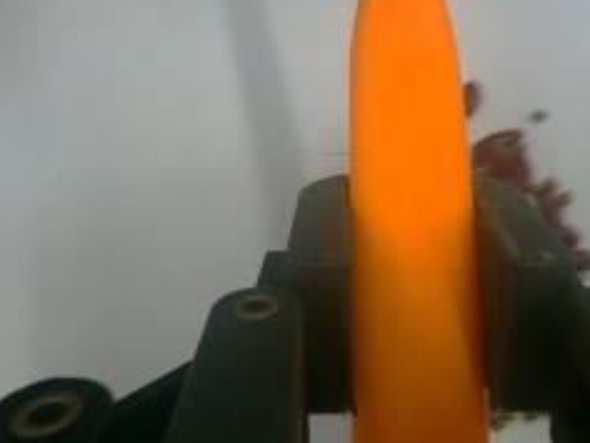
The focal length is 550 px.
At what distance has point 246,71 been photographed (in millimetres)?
229

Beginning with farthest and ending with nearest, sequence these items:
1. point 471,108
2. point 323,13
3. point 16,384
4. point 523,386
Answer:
point 323,13 > point 471,108 > point 16,384 > point 523,386

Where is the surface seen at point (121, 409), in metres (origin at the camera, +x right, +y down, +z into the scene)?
(-0.020, 0.022, 0.068)

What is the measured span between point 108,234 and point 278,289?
0.145m

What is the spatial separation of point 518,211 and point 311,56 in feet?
0.531

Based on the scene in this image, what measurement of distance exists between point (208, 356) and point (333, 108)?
170 mm

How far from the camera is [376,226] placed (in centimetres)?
8.4

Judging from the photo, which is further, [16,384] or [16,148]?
[16,148]

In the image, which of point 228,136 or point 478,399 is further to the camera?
point 228,136

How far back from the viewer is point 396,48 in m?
0.087

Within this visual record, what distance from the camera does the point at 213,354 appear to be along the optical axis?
0.064 meters

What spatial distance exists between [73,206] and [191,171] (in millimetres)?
44

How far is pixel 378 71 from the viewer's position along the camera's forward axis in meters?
0.088

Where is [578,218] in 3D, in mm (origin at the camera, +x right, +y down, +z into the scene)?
(108, -1, 195)

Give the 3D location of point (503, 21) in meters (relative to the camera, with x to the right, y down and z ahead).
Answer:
(0.092, -0.088, 0.229)

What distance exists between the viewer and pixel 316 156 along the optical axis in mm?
213

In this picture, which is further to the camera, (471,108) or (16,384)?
(471,108)

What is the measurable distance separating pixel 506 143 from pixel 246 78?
0.356ft

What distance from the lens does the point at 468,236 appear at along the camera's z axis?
0.084m

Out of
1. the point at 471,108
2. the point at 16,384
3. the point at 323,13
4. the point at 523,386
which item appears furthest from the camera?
the point at 323,13

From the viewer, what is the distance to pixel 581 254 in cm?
19.0

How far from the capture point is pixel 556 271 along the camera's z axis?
0.227 ft

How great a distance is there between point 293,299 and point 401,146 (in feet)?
0.097
